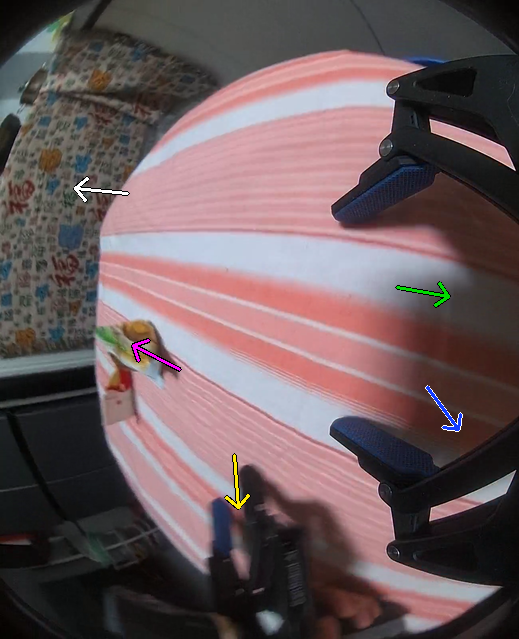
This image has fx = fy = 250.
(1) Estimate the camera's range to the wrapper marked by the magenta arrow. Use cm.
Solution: 19.7 cm
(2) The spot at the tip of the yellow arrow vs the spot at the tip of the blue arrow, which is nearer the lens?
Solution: The spot at the tip of the blue arrow
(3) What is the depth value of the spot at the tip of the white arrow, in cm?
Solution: 53.2 cm
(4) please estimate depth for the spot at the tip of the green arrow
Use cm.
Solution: 8.2 cm
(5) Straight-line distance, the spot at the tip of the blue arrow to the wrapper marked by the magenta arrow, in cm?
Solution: 24.1 cm
